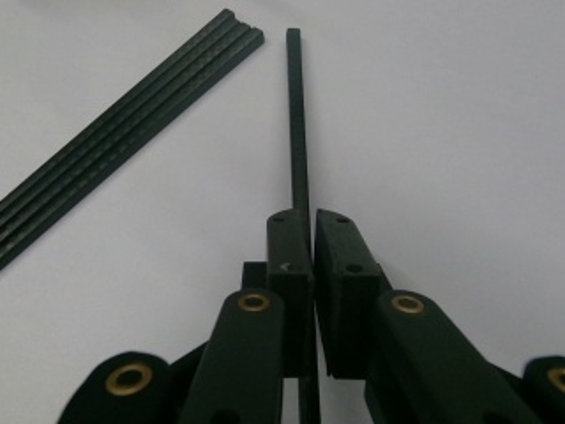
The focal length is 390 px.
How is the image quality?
Slightly soft and grainy, with dull lighting.
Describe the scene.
A dark gripper reaches in from the bottom over a plain, pale surface. A thin black stick runs along between its fingers, and a few similar sticks lie side by side to the left.
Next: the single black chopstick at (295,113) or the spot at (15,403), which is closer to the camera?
spot at (15,403)
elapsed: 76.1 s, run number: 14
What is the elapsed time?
76.1 s
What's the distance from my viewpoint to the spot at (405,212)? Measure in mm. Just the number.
134
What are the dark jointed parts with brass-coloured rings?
They are the fingers of a gripper.
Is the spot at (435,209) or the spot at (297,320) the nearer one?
spot at (297,320)
